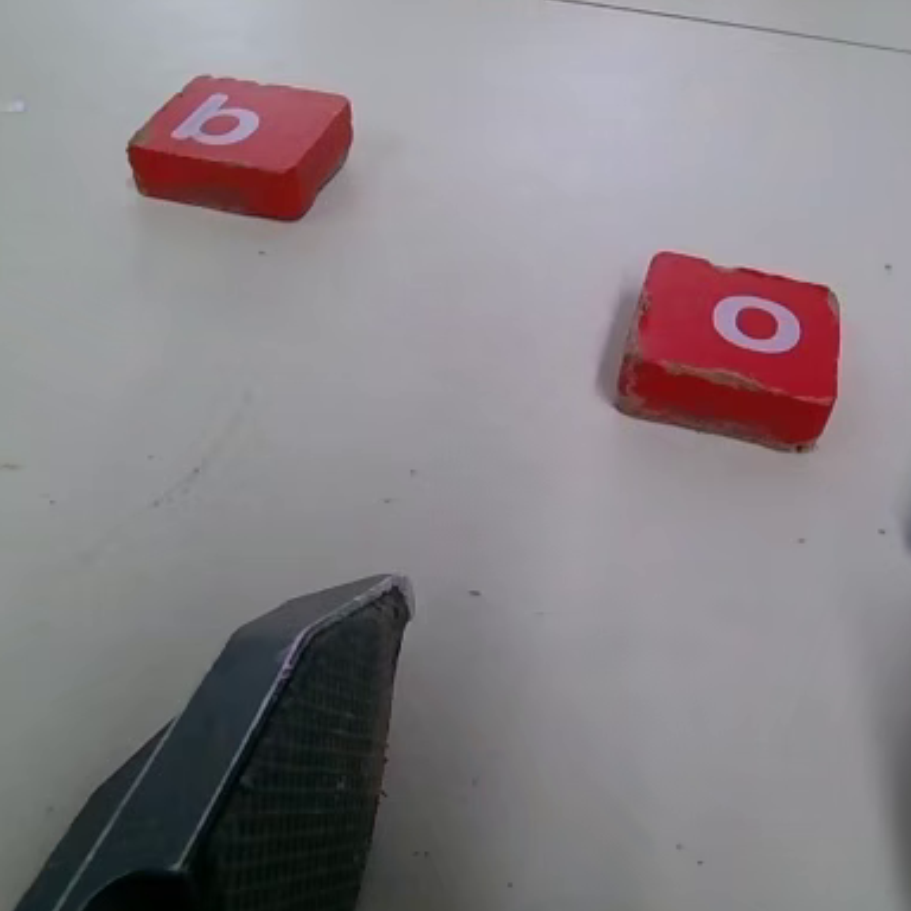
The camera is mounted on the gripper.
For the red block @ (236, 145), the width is 35 mm.
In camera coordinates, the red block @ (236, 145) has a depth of 160 mm.
